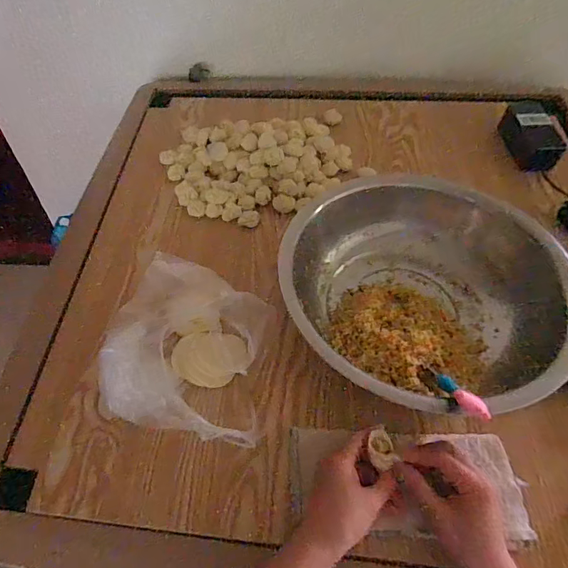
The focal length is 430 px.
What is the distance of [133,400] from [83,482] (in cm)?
10.7

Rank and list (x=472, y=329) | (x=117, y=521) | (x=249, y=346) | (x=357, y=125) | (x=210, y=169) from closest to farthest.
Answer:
(x=117, y=521), (x=249, y=346), (x=472, y=329), (x=210, y=169), (x=357, y=125)

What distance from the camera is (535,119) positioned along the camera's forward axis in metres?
0.788

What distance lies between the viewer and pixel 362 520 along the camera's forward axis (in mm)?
413

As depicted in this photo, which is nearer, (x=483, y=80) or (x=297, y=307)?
(x=297, y=307)

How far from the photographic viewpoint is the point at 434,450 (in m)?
0.446

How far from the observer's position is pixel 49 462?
1.531 ft

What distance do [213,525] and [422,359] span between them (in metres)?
0.289

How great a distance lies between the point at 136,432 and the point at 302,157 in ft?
1.661

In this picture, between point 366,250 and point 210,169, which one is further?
point 210,169

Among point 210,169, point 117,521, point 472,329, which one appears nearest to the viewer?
point 117,521

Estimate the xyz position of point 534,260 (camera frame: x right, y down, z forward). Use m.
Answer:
(0.303, -0.030, 0.575)

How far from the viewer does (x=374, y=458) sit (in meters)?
0.453

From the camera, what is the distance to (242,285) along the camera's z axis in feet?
2.065

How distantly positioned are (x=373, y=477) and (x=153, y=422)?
0.775 feet

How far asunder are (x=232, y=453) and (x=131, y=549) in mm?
137

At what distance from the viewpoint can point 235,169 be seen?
28.90 inches

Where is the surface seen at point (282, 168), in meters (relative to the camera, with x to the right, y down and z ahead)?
(-0.005, -0.191, 0.711)

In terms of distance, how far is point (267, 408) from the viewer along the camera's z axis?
1.693 ft

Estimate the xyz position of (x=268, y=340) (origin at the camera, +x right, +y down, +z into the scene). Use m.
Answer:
(-0.022, 0.071, 0.547)

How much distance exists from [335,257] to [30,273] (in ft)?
1.494

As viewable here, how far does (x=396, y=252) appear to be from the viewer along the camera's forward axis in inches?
25.73

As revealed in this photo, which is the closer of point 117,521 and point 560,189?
point 117,521
